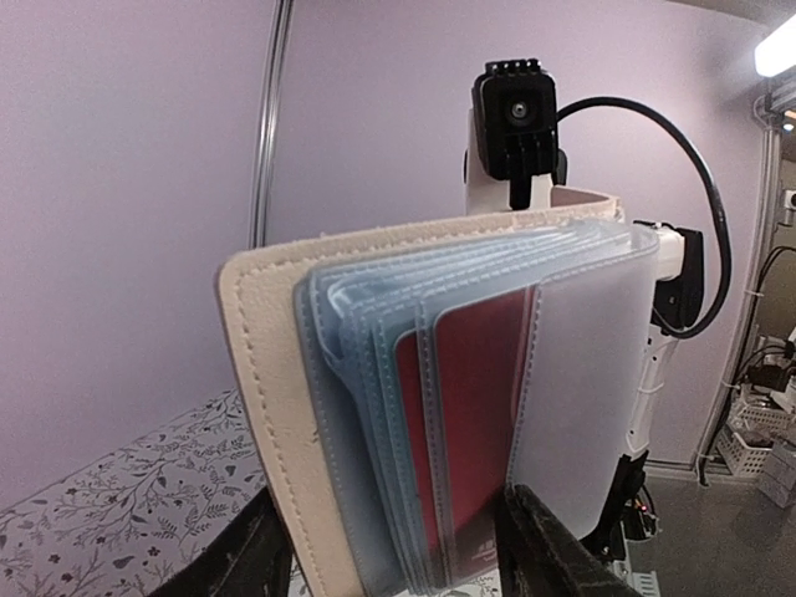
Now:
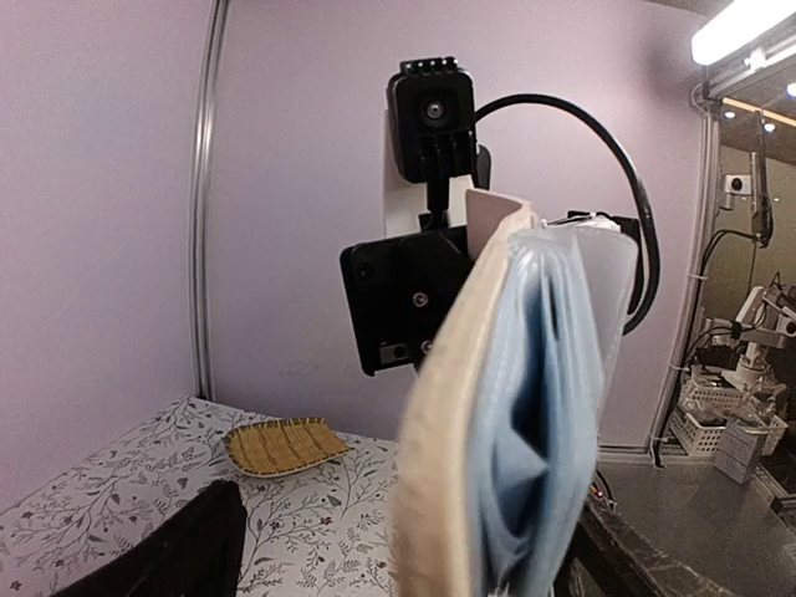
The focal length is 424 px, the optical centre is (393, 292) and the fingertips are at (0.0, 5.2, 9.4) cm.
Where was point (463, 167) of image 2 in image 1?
[545, 166]
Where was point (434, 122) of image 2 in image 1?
[519, 122]
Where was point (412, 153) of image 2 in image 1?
[498, 151]
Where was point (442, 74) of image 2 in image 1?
[526, 75]
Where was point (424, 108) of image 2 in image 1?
[509, 108]
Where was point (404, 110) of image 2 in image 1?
[491, 109]
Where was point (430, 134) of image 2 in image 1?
[515, 133]
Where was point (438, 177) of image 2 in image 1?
[522, 174]
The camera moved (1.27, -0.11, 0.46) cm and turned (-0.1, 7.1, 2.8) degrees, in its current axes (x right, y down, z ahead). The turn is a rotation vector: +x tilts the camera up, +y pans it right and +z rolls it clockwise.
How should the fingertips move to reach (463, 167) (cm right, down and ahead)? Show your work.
Same point in image 1: (545, 166)
Lens distortion: too large to triangulate
Depth by eye ≈ 18.6 cm
Right of the camera ≈ 3.2 cm
Down from the camera ≈ -5.7 cm
Offset = (right, down, depth) - fingertips = (3.2, -5.7, 18.6) - (0.0, 5.2, 9.4) = (3.2, -10.9, 9.2) cm
Is that point where the fingertips would close? no
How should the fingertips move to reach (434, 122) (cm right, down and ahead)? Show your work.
Same point in image 1: (519, 122)
Lens distortion: too large to triangulate
Depth by eye ≈ 16.8 cm
Right of the camera ≈ 1.7 cm
Down from the camera ≈ -7.2 cm
Offset = (right, down, depth) - fingertips = (1.7, -7.2, 16.8) - (0.0, 5.2, 9.4) = (1.7, -12.4, 7.4) cm
Is that point where the fingertips would close? no
